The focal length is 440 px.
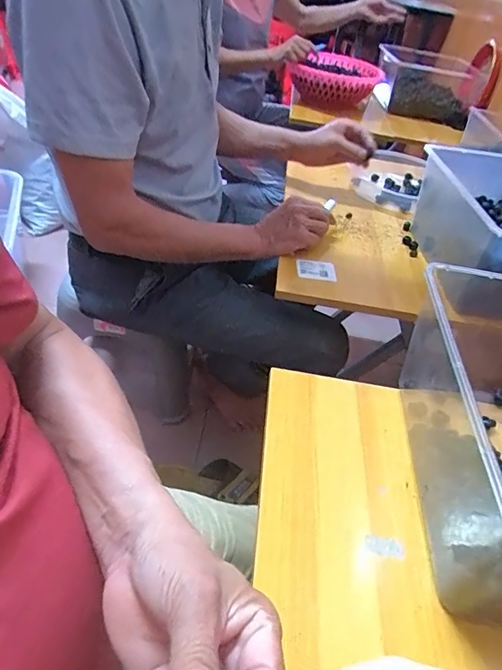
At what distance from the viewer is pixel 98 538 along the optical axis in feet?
0.957

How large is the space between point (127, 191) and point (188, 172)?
0.136 m

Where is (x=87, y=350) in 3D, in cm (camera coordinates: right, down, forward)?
(-14.5, 1.3, 39.6)

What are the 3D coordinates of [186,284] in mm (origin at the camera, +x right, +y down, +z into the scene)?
(-106, -83, 738)

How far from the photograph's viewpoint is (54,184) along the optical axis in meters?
1.408

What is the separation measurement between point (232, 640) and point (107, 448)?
0.152m

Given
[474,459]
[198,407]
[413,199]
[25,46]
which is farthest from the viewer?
[198,407]

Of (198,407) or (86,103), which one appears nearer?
(86,103)

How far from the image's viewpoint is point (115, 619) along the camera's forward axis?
25.1 centimetres

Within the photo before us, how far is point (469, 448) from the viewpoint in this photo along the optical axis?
441 millimetres

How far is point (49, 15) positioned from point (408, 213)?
2.160 feet

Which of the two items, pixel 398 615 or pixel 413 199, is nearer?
pixel 398 615

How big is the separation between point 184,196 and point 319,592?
0.574 m

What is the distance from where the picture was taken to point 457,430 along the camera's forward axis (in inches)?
18.18

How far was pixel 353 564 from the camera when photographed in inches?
14.29

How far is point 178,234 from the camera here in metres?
0.634

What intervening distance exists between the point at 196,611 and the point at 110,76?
1.695 ft

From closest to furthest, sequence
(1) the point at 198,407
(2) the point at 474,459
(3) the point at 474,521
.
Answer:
(3) the point at 474,521 → (2) the point at 474,459 → (1) the point at 198,407

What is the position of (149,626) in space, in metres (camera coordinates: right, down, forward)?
(-0.056, 0.160, 0.245)

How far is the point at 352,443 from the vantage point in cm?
45.2

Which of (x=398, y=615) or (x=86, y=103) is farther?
(x=86, y=103)

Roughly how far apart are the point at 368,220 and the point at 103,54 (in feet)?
1.735

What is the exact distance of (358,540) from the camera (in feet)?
1.242
